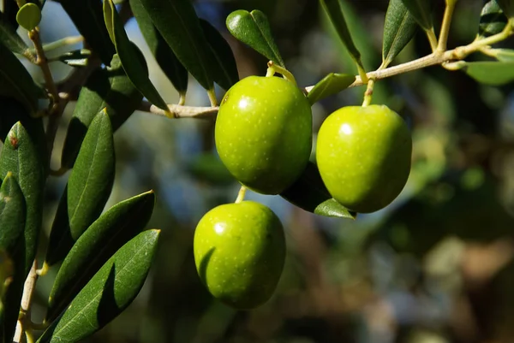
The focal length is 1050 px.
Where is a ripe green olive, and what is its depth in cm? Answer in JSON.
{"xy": [264, 133], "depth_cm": 21.1}
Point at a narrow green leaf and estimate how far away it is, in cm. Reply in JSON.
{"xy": [85, 189], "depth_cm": 22.8}
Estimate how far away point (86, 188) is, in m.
0.23
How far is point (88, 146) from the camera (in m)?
0.22
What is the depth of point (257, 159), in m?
0.21
